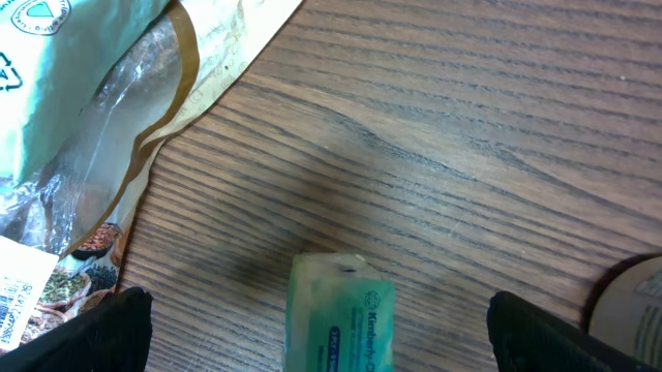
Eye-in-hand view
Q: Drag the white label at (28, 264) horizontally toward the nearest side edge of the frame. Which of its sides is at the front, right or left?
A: left
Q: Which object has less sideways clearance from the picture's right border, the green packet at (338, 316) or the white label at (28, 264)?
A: the green packet
